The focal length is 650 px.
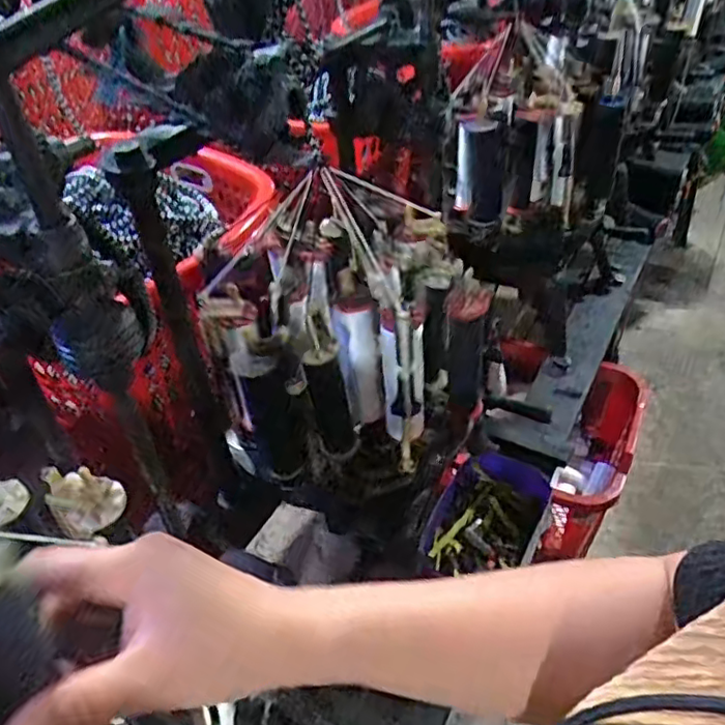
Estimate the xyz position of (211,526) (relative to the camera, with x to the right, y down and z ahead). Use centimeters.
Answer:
(-17.6, 19.2, 76.2)

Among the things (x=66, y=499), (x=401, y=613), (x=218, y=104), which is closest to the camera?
(x=401, y=613)

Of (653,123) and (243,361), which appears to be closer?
(243,361)

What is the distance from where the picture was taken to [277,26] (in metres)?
0.523

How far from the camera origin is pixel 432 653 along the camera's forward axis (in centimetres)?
32.2

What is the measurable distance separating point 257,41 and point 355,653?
44.7 centimetres

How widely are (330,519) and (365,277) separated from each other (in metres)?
0.277

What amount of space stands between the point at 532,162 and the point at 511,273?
22.6 centimetres

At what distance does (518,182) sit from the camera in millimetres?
948

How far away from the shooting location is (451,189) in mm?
983

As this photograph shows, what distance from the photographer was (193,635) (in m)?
0.282

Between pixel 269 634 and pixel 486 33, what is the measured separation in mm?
985

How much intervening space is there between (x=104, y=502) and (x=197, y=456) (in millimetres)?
317

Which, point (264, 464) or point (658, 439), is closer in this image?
point (264, 464)

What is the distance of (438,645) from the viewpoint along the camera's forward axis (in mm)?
323

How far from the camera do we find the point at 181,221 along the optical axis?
0.748 metres

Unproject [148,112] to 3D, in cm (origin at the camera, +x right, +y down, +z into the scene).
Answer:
(-18.8, -21.9, 57.1)

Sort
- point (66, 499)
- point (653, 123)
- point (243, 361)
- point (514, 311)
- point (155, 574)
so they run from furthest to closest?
1. point (514, 311)
2. point (653, 123)
3. point (243, 361)
4. point (66, 499)
5. point (155, 574)

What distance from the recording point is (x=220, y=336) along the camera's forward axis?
2.093ft

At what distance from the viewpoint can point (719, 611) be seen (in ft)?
0.866

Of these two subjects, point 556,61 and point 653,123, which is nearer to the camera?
point 556,61

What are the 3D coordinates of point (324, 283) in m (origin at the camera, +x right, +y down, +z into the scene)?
(-0.042, -0.089, 0.727)

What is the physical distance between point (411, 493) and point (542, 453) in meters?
0.307
